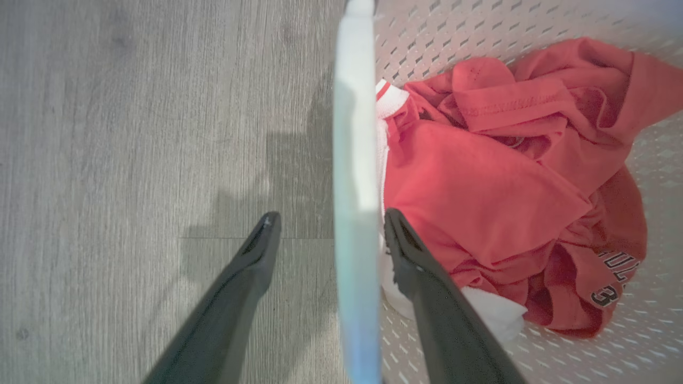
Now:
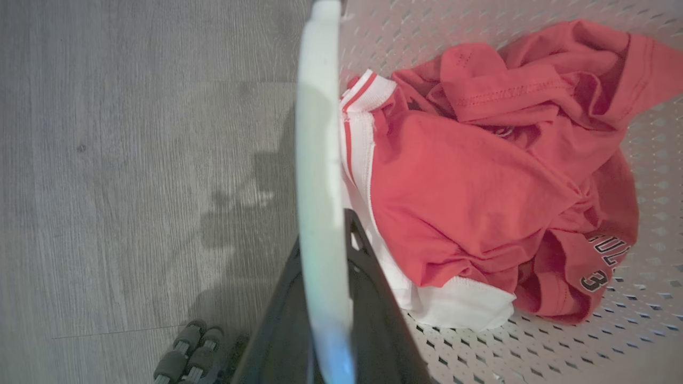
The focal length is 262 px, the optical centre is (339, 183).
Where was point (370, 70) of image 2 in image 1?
moved
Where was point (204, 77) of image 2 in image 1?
[210, 230]
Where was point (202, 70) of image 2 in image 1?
[209, 220]
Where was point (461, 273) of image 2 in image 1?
moved
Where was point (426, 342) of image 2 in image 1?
out of view
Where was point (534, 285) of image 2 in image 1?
moved
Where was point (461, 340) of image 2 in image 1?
out of view
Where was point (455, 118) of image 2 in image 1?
moved
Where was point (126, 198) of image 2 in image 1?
out of view
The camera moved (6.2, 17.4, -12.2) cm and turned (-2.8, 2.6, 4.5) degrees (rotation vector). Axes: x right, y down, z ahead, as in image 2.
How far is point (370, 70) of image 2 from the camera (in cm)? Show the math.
In image 1: it moved, so can't triangulate
Estimated depth: about 16.5 cm
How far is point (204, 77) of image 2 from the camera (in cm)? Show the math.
In image 1: (210, 230)
Lens distortion: small
With the camera's turn undone = (210, 230) rotated by (2.8, -2.6, -4.5) degrees = (200, 228)
Disparity in y = 228 - 77 = 151 px
Pixels from centre = 228 - 183 = 45 px
Depth = (focal length * move down - pixels from centre * move ahead) / disparity = (262 * 17.4 - 45 * (-12.2)) / 151 = (4558.8 - (-549)) / 151 = 5107.8 / 151 = 33.8 cm
